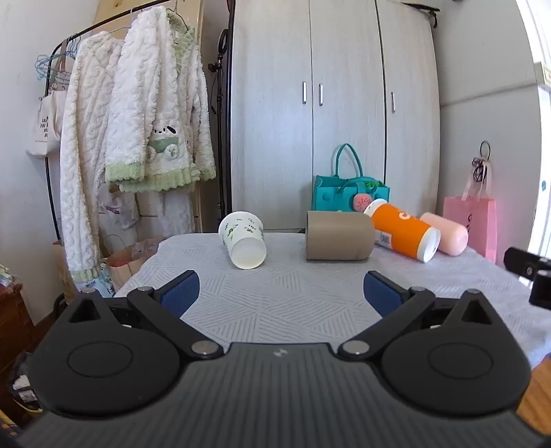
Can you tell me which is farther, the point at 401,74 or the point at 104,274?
the point at 401,74

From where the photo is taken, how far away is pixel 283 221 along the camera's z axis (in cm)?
112.2

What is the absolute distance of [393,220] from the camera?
409 millimetres

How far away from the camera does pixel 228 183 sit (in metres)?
1.08

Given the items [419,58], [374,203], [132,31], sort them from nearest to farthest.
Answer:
[374,203]
[132,31]
[419,58]

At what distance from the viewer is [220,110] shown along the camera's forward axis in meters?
1.21

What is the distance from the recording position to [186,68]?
31.70 inches

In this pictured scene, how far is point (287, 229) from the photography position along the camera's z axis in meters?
1.13

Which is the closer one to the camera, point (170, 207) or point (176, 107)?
point (176, 107)

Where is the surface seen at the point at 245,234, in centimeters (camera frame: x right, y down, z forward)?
(-4.5, 3.0, 35.5)

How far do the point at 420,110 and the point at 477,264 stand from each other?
0.99 m

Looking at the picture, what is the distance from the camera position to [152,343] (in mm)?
57

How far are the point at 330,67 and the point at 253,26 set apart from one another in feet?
1.26

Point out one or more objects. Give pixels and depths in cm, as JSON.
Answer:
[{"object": "pink cup", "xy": [446, 233], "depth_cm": 39.0}, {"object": "teal bag", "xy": [351, 193], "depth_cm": 90.5}, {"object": "table", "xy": [282, 303], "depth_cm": 27.8}, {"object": "tan cup", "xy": [339, 236], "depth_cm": 36.7}]

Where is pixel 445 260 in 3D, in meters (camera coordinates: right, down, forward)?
(0.293, 0.082, 0.377)

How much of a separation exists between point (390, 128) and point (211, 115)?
853mm

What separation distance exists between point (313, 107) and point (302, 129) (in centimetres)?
10.8

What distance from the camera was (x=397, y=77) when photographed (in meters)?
1.01
